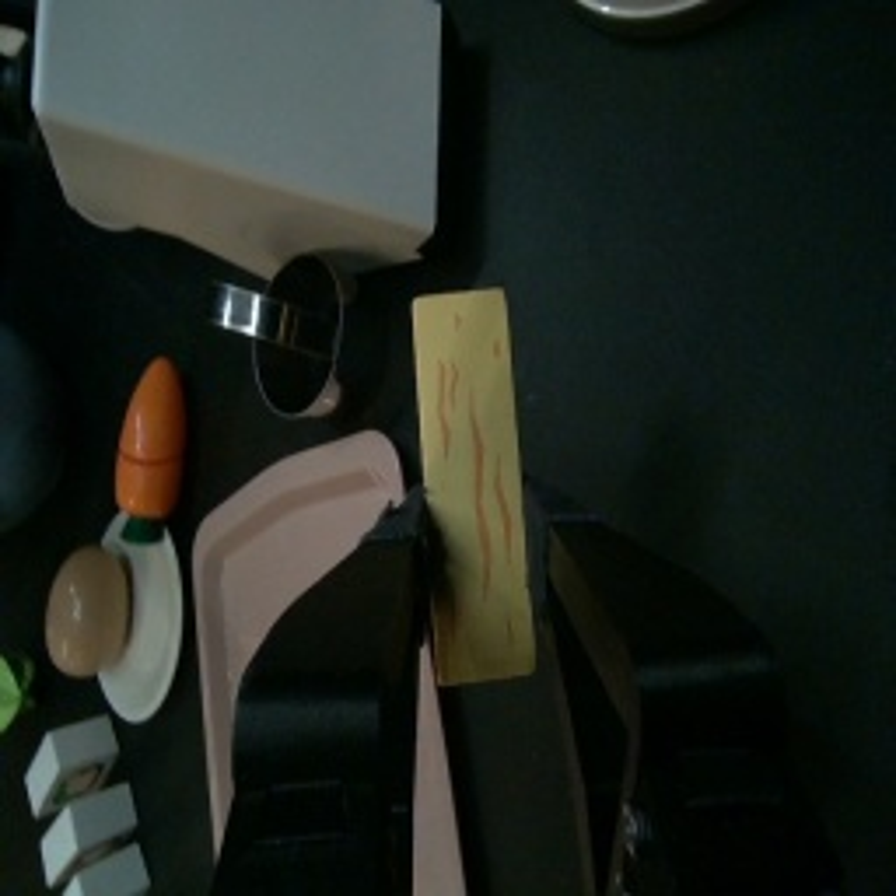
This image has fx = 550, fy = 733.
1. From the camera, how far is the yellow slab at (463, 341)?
13.0 cm.
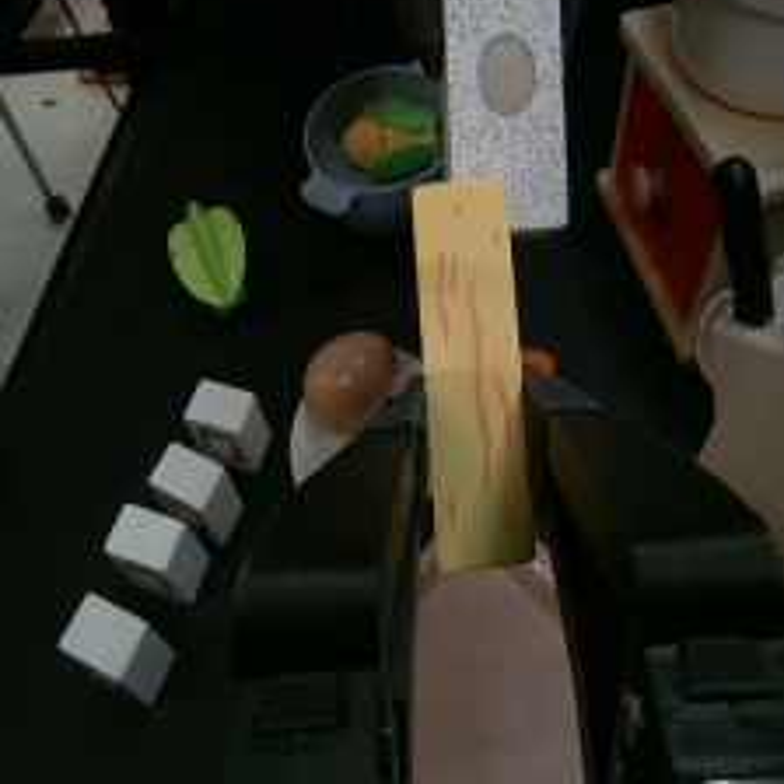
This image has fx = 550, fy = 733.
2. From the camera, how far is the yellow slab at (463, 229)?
13.2 cm.
